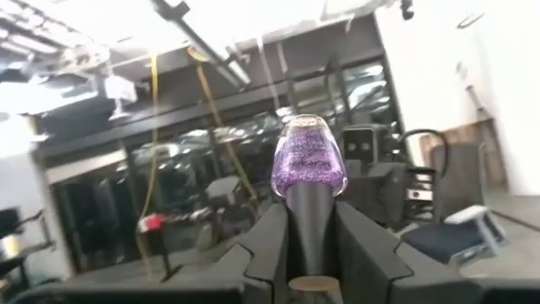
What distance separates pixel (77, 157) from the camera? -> about 4.92 m
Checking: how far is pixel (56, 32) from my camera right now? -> about 3.22 m
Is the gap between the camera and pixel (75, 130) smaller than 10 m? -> yes
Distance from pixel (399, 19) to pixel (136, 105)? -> about 4.07 m
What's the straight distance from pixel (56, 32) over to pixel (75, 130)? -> about 2.10 m
